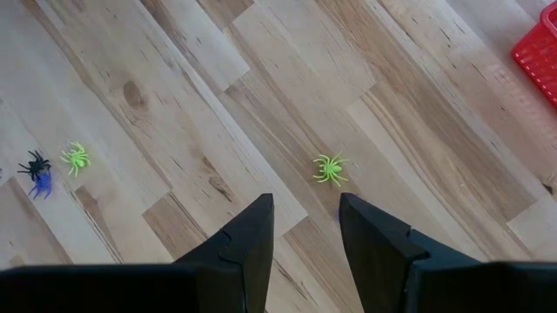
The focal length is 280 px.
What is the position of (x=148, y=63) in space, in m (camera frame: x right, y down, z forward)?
(-0.138, -0.095, 0.286)

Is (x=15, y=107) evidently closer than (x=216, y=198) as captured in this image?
No

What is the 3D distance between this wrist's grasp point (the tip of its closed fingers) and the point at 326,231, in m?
0.166

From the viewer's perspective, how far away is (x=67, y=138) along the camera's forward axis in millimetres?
292

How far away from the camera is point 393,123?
0.857 ft

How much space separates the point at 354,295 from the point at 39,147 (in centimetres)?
35.3

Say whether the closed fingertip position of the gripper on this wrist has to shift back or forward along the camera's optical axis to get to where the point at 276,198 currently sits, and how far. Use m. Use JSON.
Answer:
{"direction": "forward", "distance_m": 0.160}

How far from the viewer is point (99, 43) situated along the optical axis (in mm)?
292

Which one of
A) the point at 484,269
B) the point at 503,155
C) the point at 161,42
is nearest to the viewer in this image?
the point at 484,269

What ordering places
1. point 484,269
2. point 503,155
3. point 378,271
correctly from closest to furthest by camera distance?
point 484,269
point 378,271
point 503,155

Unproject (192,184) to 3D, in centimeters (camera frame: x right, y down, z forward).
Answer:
(-8.9, 2.7, 27.8)

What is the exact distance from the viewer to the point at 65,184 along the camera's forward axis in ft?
0.954

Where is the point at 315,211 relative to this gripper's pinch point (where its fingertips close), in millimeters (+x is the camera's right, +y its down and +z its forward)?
(20, 33, 157)

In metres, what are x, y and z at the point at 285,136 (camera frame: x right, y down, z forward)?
(0.002, -0.020, 0.271)

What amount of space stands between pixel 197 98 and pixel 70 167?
15.3 centimetres

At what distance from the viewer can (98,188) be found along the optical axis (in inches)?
11.31

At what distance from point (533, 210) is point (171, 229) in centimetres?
33.4

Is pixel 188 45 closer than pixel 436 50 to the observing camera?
No

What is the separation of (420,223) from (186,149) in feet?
0.762

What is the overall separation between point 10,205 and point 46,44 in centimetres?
17.5

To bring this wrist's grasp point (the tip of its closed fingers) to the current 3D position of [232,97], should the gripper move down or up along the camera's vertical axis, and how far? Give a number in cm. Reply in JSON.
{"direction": "up", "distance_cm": 7.7}

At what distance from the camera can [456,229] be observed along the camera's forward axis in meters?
0.253

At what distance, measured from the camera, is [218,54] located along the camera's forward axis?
28.0 centimetres

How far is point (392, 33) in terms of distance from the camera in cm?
26.4

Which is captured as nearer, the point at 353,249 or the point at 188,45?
the point at 353,249

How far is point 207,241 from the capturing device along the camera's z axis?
0.222ft

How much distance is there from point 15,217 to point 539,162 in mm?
515
